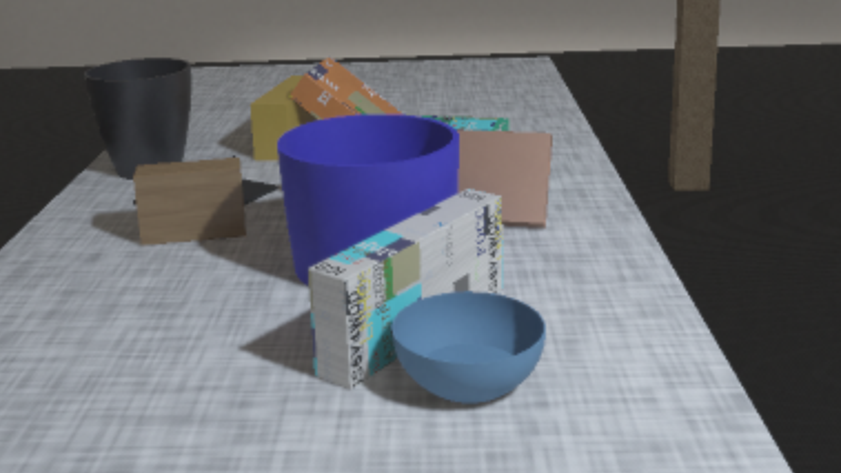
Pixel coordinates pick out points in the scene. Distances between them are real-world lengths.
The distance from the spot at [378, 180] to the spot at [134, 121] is 33.9 cm.
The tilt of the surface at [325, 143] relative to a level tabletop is 88°.
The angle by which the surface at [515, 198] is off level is 50°.
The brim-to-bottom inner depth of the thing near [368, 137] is 9.2 cm.
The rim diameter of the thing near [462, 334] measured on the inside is 8.2 cm.
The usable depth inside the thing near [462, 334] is 2.8 cm.
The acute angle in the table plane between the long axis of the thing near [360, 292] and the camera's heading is 38°.
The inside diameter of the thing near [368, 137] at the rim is 11.7 cm.
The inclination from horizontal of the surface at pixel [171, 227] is 90°.
